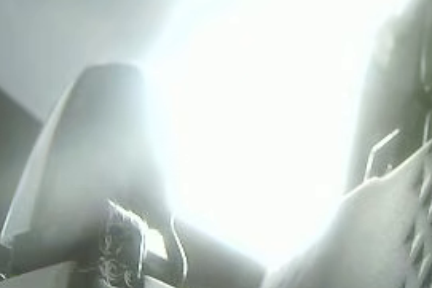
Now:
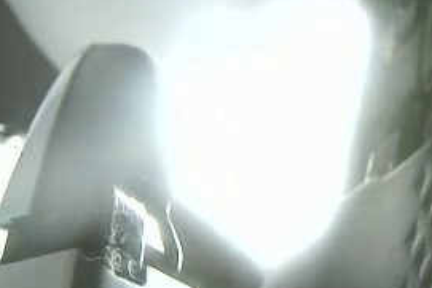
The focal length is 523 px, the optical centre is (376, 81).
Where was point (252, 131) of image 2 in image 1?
[208, 126]
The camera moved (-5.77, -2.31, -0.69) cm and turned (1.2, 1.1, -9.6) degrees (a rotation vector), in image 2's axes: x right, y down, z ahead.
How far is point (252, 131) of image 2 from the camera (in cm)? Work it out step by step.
Match in image 1: (208, 126)
Lens distortion: small
With the camera's turn undone = (208, 126) rotated by (-1.2, -1.1, 9.6) degrees = (191, 108)
Shift in x = 191 - 252 = -61 px
Pixels from centre = 191 - 376 = -185 px
Depth = (focal length · move right - pixels from centre · move ahead) / shift = (523 · (-5.77) - (-185) · (-0.69)) / (-61) = (-3017.71 - 127.65) / (-61) = -3145.36 / (-61) = 51.6 cm
